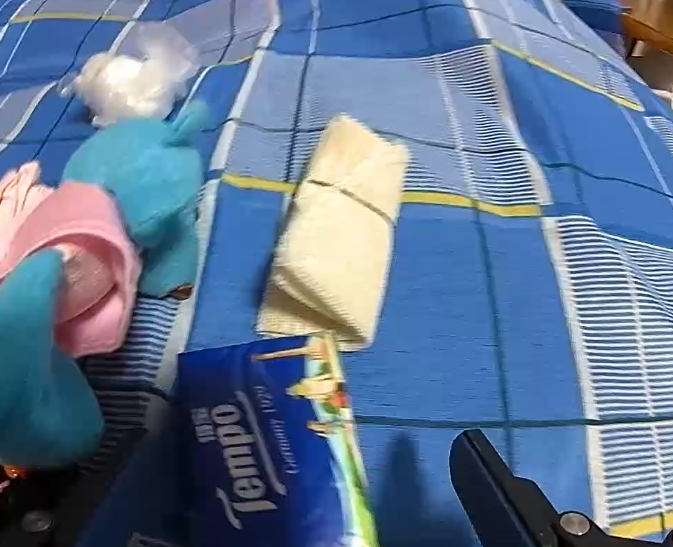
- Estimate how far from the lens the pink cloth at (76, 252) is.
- 95 mm
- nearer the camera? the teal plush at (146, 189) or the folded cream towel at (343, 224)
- the teal plush
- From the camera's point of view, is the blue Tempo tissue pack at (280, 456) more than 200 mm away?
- nope
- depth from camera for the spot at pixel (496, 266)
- 192 mm
